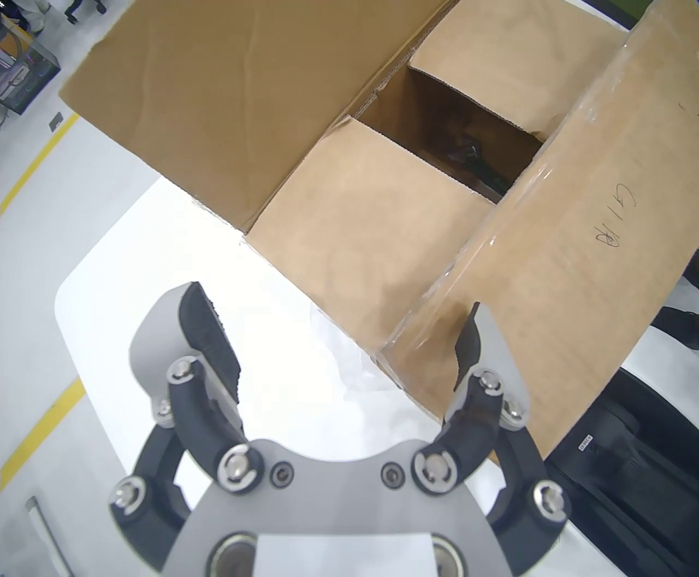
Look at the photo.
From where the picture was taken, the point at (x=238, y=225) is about 0.193 metres away.
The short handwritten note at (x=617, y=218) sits 0.142 metres from the camera.
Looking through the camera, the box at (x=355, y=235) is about 0.177 metres away.
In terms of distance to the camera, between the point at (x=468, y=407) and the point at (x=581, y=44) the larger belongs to the point at (x=581, y=44).
